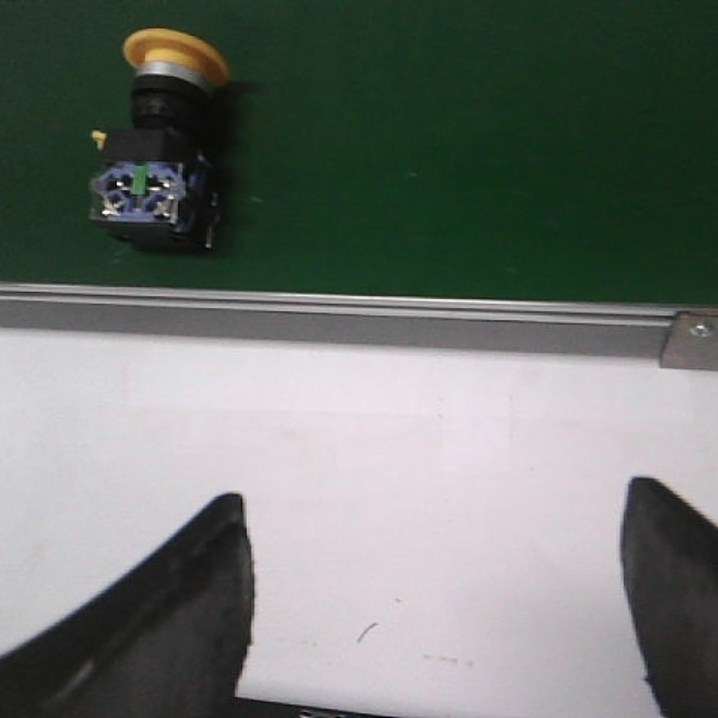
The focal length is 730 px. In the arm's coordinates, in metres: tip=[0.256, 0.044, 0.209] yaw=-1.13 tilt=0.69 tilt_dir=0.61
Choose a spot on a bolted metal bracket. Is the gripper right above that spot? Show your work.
Bolted metal bracket: pixel (714, 340)
Spot straight below the gripper: (513, 570)
Gap right in the picture ≈ 0.080 m
Gap up in the picture ≈ 0.077 m
Picture right, in the arm's axes = (cos(yaw), sin(yaw)) = (cos(-1.13), sin(-1.13)) = (0.427, -0.904)
Picture up, in the arm's axes = (-sin(yaw), cos(yaw)) = (0.904, 0.427)
Move = gap right × picture right + gap up × picture up = 0.080 × (0.427, -0.904) + 0.077 × (0.904, 0.427) = (0.104, -0.039) m
Target = tip + move = (0.256, 0.044) + (0.104, -0.039) = (0.360, 0.005) m
Distance to move = √(0.104² + (-0.039)²) = 0.111 m
Lined up (within 0.02 m)? 0.111 ≥ 0.02, so no
